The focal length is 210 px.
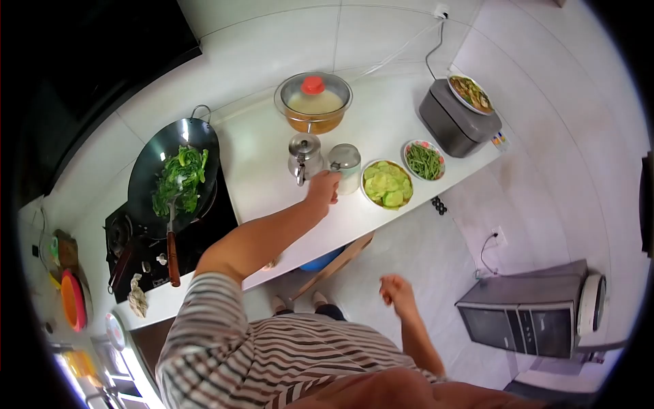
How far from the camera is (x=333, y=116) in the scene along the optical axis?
2.140 ft

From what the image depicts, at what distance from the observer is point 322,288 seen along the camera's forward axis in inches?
53.46

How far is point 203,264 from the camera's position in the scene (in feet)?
0.885

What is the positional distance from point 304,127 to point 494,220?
1.360 metres

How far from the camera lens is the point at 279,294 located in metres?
1.268

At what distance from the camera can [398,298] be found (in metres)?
0.426

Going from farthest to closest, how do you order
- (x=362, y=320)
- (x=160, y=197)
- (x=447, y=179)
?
(x=362, y=320), (x=447, y=179), (x=160, y=197)

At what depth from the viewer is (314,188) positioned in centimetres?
41.6

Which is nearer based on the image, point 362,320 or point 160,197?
point 160,197

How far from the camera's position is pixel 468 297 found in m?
1.310

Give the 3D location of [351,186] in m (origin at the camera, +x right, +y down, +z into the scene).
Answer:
(0.034, -0.046, 0.521)

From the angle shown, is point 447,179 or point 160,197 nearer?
point 160,197

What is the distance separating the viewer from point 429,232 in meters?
1.522

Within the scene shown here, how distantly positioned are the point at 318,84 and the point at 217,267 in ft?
1.957

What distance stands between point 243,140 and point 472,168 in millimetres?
918

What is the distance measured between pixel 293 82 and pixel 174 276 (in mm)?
733

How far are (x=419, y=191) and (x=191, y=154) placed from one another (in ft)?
2.489

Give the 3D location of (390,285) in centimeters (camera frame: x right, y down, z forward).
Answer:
(13.0, 19.7, 47.4)

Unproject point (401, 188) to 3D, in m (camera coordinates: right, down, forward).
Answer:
(0.200, -0.052, 0.633)

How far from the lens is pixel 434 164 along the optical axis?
2.303 feet

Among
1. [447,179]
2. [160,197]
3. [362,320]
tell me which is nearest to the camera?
[160,197]

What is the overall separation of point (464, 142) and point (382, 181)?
0.389m
